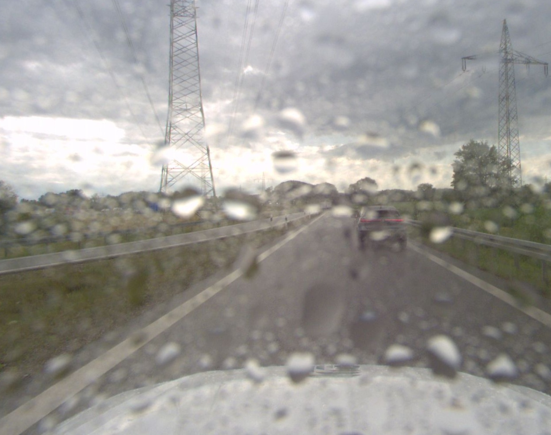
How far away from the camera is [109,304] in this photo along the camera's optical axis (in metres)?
7.58

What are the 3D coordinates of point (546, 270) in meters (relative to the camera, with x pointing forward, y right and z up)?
(9.25, 6.25, -1.21)

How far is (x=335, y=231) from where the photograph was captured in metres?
14.1

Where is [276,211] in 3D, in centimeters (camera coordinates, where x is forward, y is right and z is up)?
(2942, 22, 44)

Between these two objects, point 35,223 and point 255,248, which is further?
point 35,223

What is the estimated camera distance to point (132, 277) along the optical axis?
37.0 ft

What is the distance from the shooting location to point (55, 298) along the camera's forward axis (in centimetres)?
925

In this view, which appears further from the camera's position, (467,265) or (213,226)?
(213,226)

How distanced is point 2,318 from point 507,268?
960 cm

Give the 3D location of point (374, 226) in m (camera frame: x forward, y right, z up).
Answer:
(13.91, 3.33, -0.30)

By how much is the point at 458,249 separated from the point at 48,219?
245ft

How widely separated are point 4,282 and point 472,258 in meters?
11.2

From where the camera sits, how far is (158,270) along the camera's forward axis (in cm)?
1179

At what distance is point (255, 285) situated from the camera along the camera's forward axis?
27.6ft

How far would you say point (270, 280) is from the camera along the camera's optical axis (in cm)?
883

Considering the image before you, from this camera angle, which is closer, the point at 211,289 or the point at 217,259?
the point at 211,289

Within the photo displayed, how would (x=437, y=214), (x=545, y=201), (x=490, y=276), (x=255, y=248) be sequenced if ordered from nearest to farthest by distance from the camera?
1. (x=490, y=276)
2. (x=545, y=201)
3. (x=255, y=248)
4. (x=437, y=214)

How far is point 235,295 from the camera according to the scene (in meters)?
7.46

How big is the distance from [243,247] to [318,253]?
4375mm

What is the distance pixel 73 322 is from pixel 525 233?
1267 cm

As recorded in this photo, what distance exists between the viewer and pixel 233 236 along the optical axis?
2339 centimetres

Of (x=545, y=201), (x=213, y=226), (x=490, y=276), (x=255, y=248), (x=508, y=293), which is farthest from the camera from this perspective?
(x=213, y=226)

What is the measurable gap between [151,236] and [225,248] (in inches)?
503
